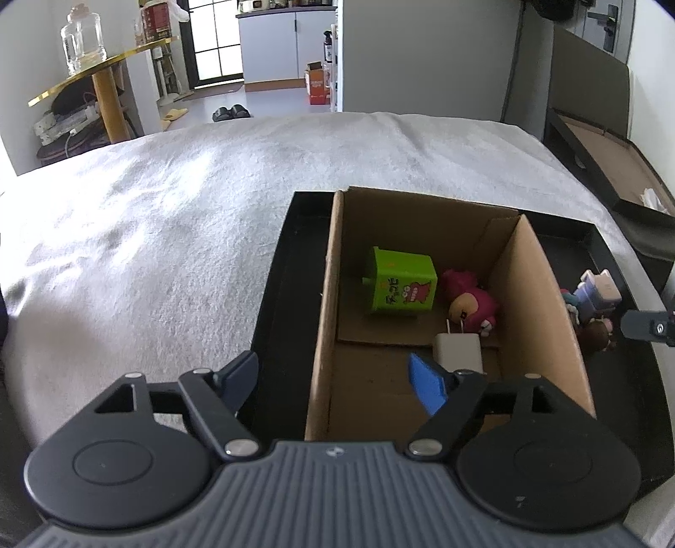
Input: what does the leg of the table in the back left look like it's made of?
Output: light-coloured wood
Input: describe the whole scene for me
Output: a dark two-fingered gripper is reaching over a surface covered in pale cloth, where an open box with a few small items sits on a black tray. a few little figures lie on the tray to the right of the box. behind it, the room opens onto an area with white cabinets, a dark-framed glass door or window and a pair of dark shoes on the floor.
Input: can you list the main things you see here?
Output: there's an open box on a black tray holding a green container, a pink toy and a pale plug-like block, with small figures beside it, a pale cloth underneath, a glass jar on a side table, and dark shoes and cabinets in the background.
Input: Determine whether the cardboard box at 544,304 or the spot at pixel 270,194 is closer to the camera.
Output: The cardboard box at 544,304.
